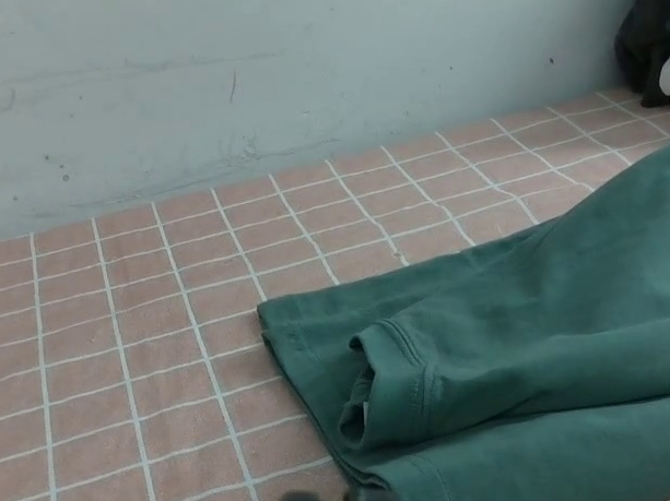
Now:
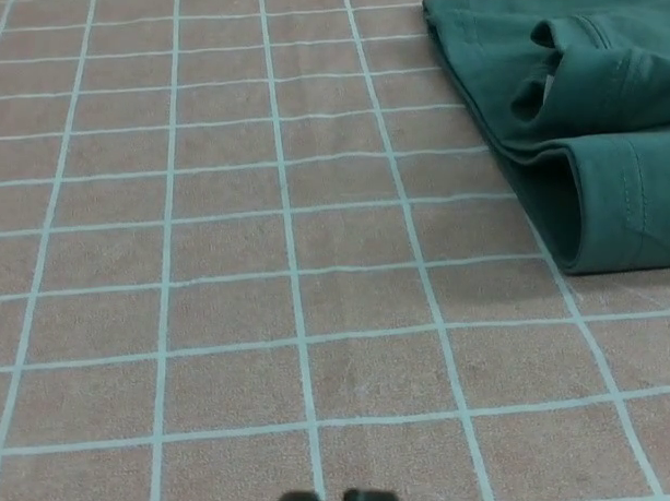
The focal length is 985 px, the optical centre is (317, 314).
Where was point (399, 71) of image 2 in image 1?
[247, 387]
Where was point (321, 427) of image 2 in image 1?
out of view
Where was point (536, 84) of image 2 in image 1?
[356, 408]
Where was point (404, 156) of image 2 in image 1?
[262, 482]
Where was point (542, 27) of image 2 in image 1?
[355, 341]
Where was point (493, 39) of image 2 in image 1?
[322, 341]
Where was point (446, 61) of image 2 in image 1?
[284, 374]
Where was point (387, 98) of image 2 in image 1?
[240, 420]
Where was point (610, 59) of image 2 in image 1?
[408, 386]
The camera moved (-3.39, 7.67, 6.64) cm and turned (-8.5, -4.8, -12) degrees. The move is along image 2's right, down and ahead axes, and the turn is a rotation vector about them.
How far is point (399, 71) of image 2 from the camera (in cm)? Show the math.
Match in image 1: (247, 387)
Lens distortion: small
With the camera's turn undone = (247, 387) rotated by (8.5, 4.8, 12) degrees = (331, 234)
Parallax in y = 234 - 71 = 163 px
Pixels from centre = 234 - 314 = -80 px
Depth = (focal length * move down - pixels from centre * move ahead) / parallax = (985 * 7.67 - (-80) * 6.64) / 163 = (7554.95 - (-531.2)) / 163 = 8086.15 / 163 = 49.6 cm
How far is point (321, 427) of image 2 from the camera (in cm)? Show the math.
Match in image 1: out of view, so can't triangulate
Depth by eye: about 30.5 cm
